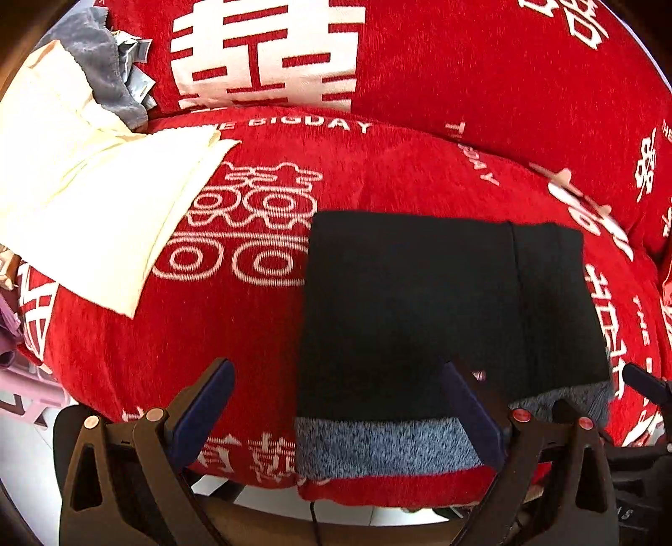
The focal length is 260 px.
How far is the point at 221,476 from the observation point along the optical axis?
181 mm

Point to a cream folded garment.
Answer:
[84, 198]

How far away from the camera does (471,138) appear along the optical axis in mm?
356

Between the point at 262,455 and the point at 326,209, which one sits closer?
the point at 262,455

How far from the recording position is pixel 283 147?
1.021ft

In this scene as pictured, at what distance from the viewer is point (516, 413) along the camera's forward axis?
6.5 cm

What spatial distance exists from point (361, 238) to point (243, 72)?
38.5cm

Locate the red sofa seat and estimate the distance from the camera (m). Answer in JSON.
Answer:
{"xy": [210, 336], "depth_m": 0.191}

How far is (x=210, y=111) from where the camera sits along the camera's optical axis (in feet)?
1.221

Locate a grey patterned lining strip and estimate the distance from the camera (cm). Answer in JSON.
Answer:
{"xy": [378, 445], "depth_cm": 11.8}

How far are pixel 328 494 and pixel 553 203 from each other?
53.1 centimetres

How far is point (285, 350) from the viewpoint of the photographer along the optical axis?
0.198m

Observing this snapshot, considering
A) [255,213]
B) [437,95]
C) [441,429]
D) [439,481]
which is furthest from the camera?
[437,95]

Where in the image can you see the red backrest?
[462, 63]

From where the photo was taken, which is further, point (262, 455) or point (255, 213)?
point (255, 213)

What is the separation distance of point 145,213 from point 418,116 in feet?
1.391

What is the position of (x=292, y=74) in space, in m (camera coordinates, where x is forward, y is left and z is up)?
(0.314, 0.074, 0.346)

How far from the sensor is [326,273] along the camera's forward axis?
0.190 meters

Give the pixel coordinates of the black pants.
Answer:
(424,303)

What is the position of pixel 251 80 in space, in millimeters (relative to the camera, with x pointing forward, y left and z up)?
(322, 149, 352)

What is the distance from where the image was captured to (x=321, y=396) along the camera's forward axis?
0.453 ft

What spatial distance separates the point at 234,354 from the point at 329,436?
0.347 feet
